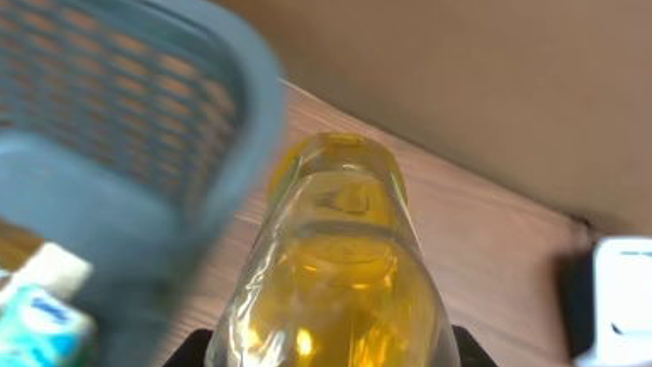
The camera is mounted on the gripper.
**Question:** what's the real distance the spot at pixel [430, 355] to the spot at pixel [593, 131]
Measure in metres. Number only.
**Answer:** 0.525

**Question:** Report the depth value at the spot at pixel [593, 131]. Measure in metres. Number only.
**Answer:** 0.539

**Question:** In three-dimensional space, how far apart are the spot at pixel [537, 221] and the spot at pixel [552, 213]? Measure in metres. Number only.
**Answer:** 0.027

**Question:** distance the spot at pixel [90, 75] and the spot at pixel [528, 277]
Measure in metres. Number only.
**Answer:** 0.492

**Question:** What distance is the spot at pixel [528, 277] from the camera at? Measure in metres. Number only.
**Answer:** 0.621

**Question:** How far away from the viewer does the spot at pixel [430, 355] sit? Measure in metres. Number only.
**Answer:** 0.082

**Question:** In this picture, how far from the camera is the spot at pixel [90, 75]? Measure in metres. Number only.
**Answer:** 0.396

**Question:** What's the distance from my viewpoint to the spot at pixel [202, 228]? Measure in metres. Number only.
**Answer:** 0.266

